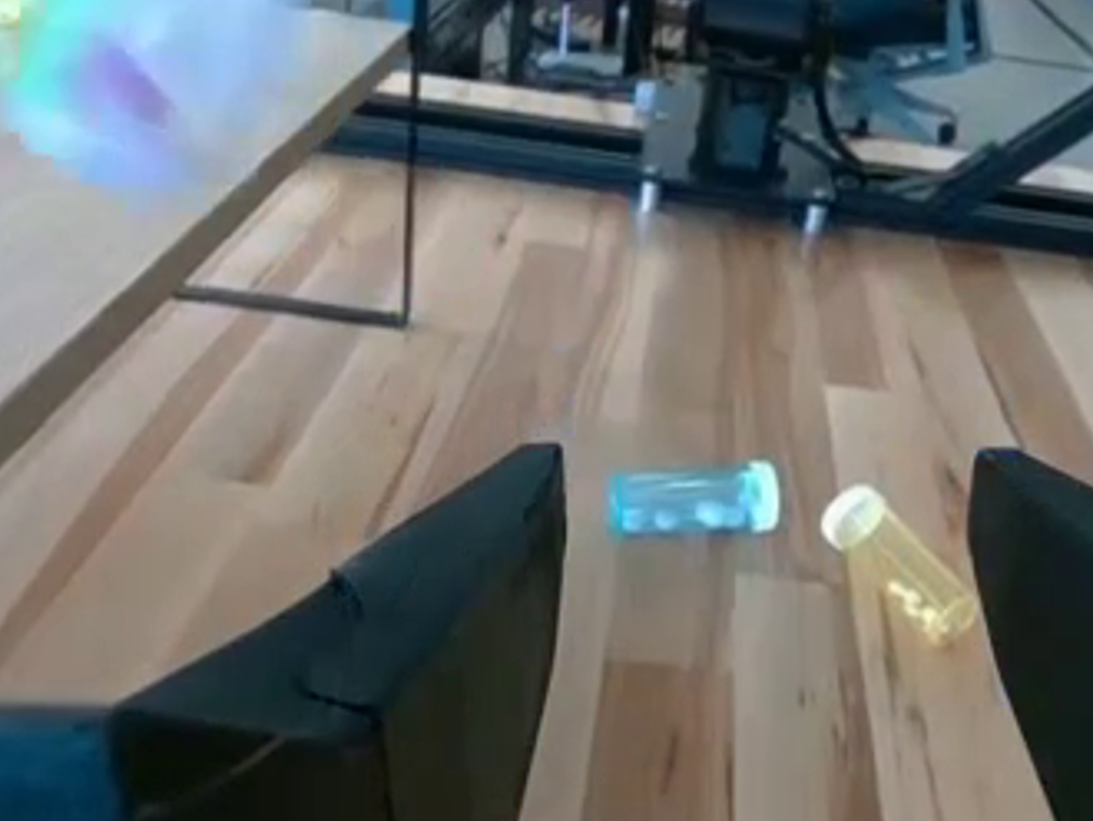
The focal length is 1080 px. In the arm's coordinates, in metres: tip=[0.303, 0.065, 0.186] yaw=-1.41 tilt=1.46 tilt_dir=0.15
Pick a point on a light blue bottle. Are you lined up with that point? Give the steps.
Light blue bottle: pixel (723, 498)
Spot straight below the gripper: below the image
Error right in the image ~ 0.024 m
Error up in the image ~ 0.253 m
Image right, in the arm's axes = (cos(yaw), sin(yaw)) = (cos(-1.41), sin(-1.41)) = (0.160, -0.987)
Image up, in the arm's axes = (-sin(yaw), cos(yaw)) = (0.987, 0.160)
Move = error right * image right + error up * image up = 0.024 * (0.160, -0.987) + 0.253 * (0.987, 0.160) = (0.254, 0.017) m
New position = tip + move = (0.303, 0.065) + (0.254, 0.017) = (0.557, 0.082) m
Length of the move = sqrt(0.254**2 + 0.017**2) = 0.255 m
Lined up (within 0.02 m)? 0.255 >= 0.02, so no
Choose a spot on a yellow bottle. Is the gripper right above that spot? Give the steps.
Yellow bottle: pixel (885, 551)
Spot straight below the gripper: below the image
Error right in the image ~ 0.091 m
Error up in the image ~ 0.248 m
Image right, in the arm's axes = (cos(yaw), sin(yaw)) = (cos(-1.41), sin(-1.41)) = (0.160, -0.987)
Image up, in the arm's axes = (-sin(yaw), cos(yaw)) = (0.987, 0.160)
Move = error right * image right + error up * image up = 0.091 * (0.160, -0.987) + 0.248 * (0.987, 0.160) = (0.259, -0.050) m
New position = tip + move = (0.303, 0.065) + (0.259, -0.050) = (0.562, 0.015) m
Length of the move = sqrt(0.259**2 + (-0.050)**2) = 0.264 m
Lined up (within 0.02 m)? 0.264 >= 0.02, so no
